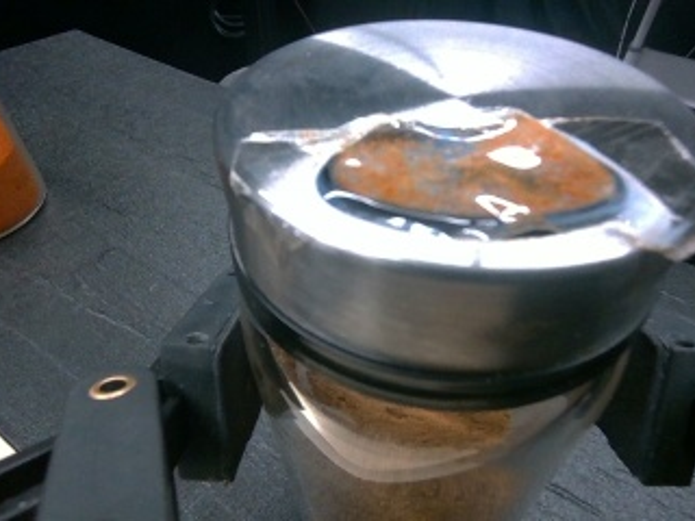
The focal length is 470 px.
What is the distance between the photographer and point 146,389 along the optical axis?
0.220 feet

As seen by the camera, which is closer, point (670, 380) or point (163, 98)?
point (670, 380)

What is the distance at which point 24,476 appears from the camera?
0.215 ft

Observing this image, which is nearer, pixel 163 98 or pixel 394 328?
pixel 394 328

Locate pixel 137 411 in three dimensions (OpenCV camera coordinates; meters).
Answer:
(-0.027, 0.020, 0.063)

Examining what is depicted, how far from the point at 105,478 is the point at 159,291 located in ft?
0.634

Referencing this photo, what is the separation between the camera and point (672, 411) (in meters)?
0.071

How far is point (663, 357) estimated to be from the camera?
0.233 ft

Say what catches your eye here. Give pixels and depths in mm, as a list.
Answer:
- jar [433, 326]: 56 mm

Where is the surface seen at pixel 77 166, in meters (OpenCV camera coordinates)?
(-0.174, -0.061, 0.312)

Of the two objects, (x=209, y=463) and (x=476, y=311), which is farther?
(x=209, y=463)

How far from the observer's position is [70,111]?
1.195ft

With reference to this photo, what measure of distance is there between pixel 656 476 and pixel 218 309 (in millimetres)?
78

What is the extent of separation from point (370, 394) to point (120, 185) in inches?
11.04

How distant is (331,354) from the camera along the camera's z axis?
0.208ft

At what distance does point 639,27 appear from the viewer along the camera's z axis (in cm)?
200.9

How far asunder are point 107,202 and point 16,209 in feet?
0.144

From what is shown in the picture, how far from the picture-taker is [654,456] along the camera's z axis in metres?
0.073
